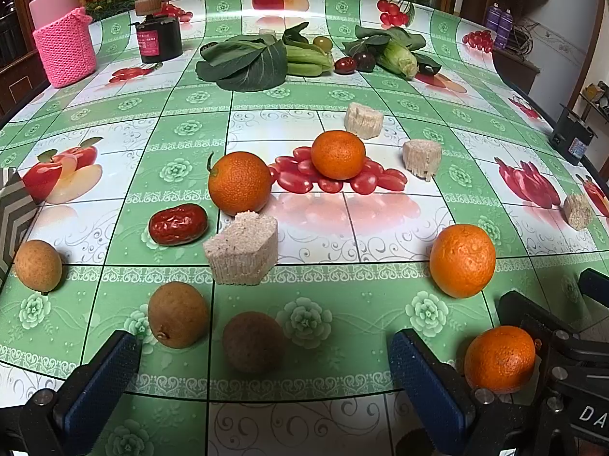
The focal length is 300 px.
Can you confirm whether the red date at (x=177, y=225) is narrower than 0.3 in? No
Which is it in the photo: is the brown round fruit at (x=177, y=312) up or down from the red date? Down
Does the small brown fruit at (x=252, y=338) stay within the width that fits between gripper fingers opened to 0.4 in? No
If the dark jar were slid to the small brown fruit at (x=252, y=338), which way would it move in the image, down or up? Down
